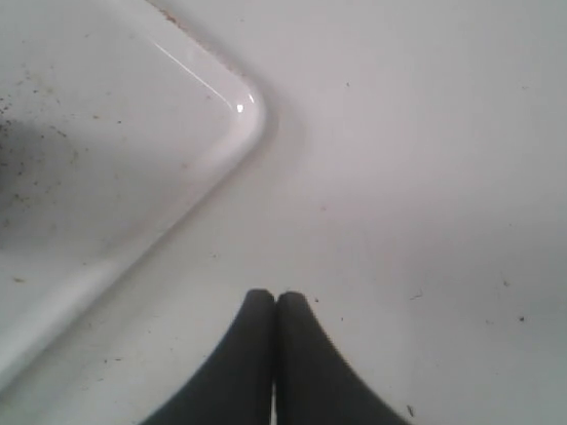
How far does the spot at column 179, row 333 lie from the point of view of this shot? In cm, please. Use a full sentence.

The depth of the spot at column 179, row 333 is 23.5 centimeters.

In three-dimensional space, how far apart are the spot at column 339, row 170 and the spot at column 516, row 211? In cm, please. Use a full sentence.

The spot at column 339, row 170 and the spot at column 516, row 211 sit about 10.2 centimeters from each other.

Say the depth of the spot at column 524, row 72. In cm, please. Use a full sentence.

The spot at column 524, row 72 sits 32.4 centimeters from the camera.

The spot at column 524, row 72 to the spot at column 179, row 333, how far? In cm, please. Use a full sentence.

The Euclidean distance from the spot at column 524, row 72 to the spot at column 179, row 333 measures 26.3 centimeters.

